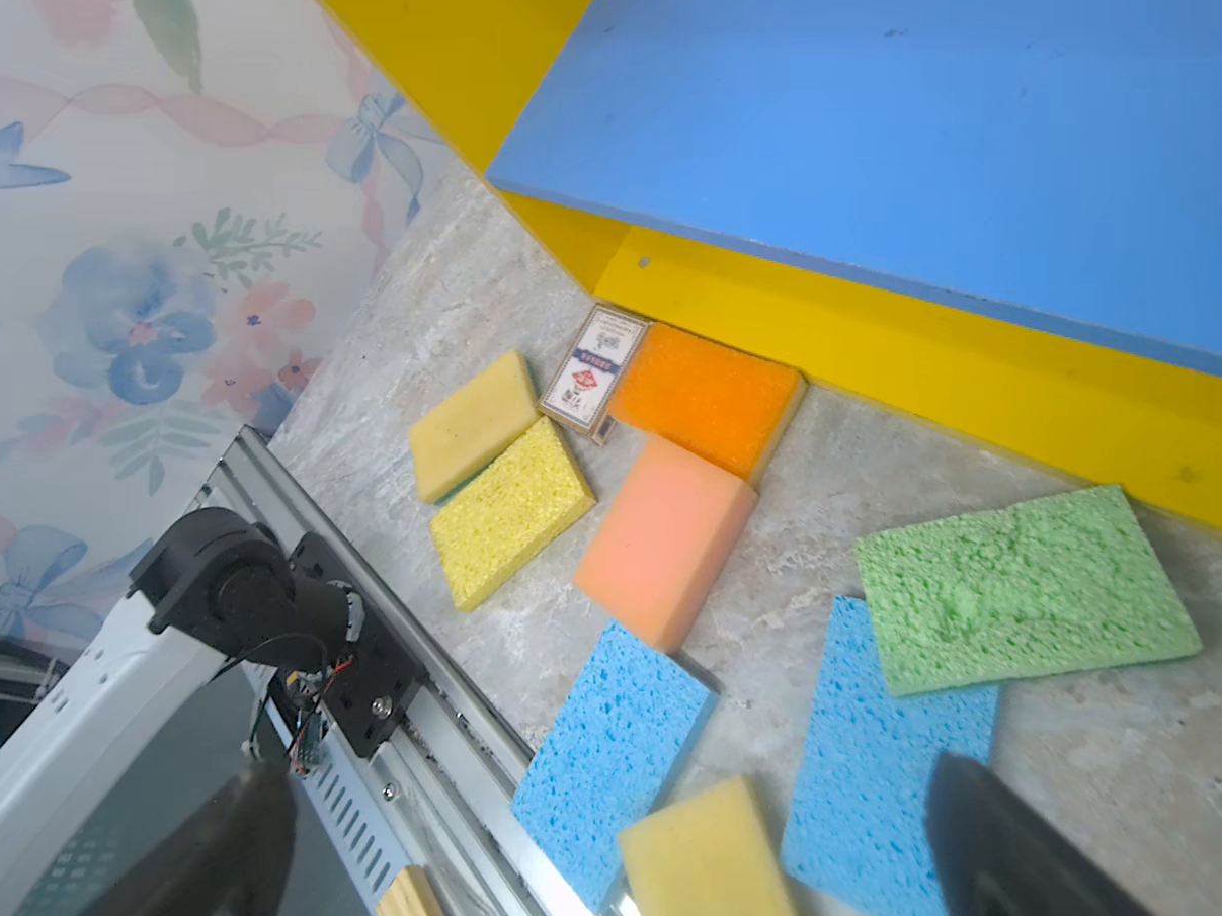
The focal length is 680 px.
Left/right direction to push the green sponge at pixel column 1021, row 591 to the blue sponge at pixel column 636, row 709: left.
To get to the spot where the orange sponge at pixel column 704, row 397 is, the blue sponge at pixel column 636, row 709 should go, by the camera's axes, 0.04 m to the right, 0.16 m up and 0.05 m forward.
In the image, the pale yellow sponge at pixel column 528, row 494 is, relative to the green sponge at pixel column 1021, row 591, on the left.
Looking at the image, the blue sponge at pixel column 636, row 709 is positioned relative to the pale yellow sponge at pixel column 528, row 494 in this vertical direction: down.
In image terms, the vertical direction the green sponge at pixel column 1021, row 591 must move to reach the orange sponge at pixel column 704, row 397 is up.
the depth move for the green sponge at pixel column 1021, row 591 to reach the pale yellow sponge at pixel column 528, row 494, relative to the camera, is farther
